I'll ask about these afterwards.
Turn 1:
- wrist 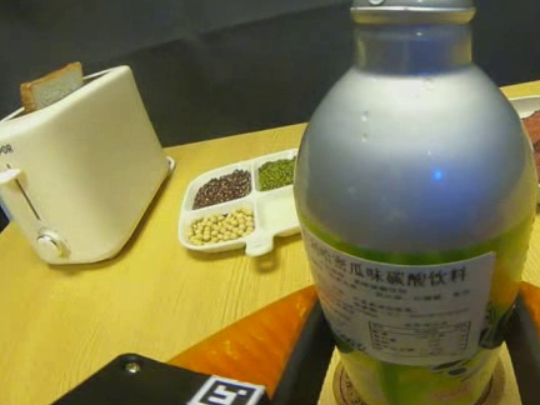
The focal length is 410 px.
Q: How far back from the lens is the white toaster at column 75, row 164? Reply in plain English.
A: The white toaster at column 75, row 164 has a depth from the camera of 33.4 centimeters.
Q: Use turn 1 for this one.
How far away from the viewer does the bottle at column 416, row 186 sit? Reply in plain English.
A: The bottle at column 416, row 186 has a depth from the camera of 7.7 centimeters.
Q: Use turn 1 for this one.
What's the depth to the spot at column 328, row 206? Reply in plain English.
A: Measured from the camera, the spot at column 328, row 206 is 9.1 centimeters away.
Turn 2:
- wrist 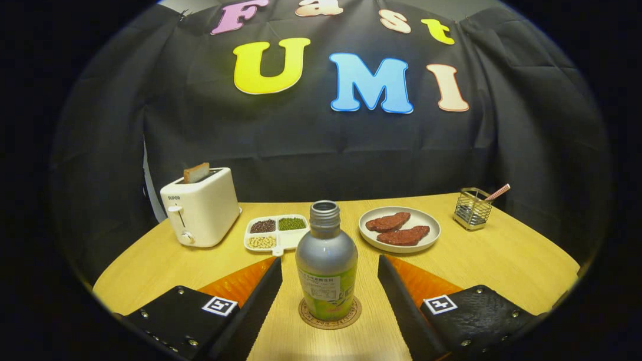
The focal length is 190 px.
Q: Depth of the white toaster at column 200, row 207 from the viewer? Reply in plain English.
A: Measured from the camera, the white toaster at column 200, row 207 is 33.2 centimeters away.
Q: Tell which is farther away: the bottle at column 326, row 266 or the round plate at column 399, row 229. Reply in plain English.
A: When the bottle at column 326, row 266 and the round plate at column 399, row 229 are compared by camera distance, the farther is the round plate.
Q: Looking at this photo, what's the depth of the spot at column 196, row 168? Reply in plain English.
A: Looking through the camera, the spot at column 196, row 168 is about 40.3 centimeters away.
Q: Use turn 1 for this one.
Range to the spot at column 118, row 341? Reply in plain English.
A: The spot at column 118, row 341 sits 29.2 centimeters from the camera.
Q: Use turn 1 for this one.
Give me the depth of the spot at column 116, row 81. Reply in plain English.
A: The image puts the spot at column 116, row 81 at a depth of 41.0 centimeters.
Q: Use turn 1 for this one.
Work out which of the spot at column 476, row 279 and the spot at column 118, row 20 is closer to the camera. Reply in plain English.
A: For the spot at column 476, row 279 versus the spot at column 118, row 20, closer to the camera is the spot at column 476, row 279.
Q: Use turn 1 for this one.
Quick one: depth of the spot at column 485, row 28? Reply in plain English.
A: The spot at column 485, row 28 lies at roughly 52.1 centimeters from the camera.
